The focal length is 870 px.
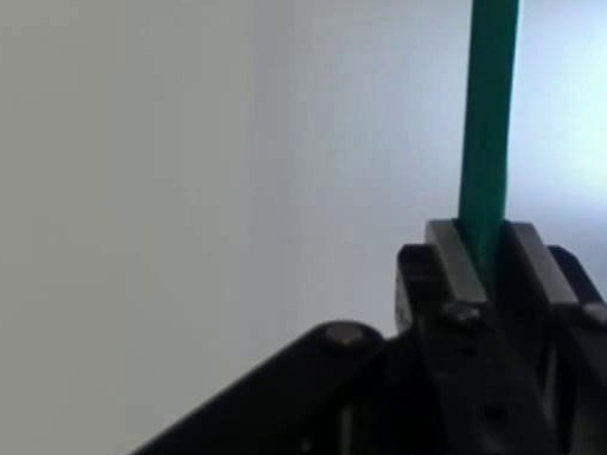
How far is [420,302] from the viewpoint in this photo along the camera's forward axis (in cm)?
14.3

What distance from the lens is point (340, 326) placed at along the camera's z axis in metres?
0.12

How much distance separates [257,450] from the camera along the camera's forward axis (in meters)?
0.10

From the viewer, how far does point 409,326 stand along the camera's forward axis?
0.14m

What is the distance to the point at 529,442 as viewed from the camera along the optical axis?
0.10m

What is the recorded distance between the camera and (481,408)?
10.2 cm

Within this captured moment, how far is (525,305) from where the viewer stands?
14.7 centimetres

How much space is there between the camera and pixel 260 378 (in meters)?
0.11
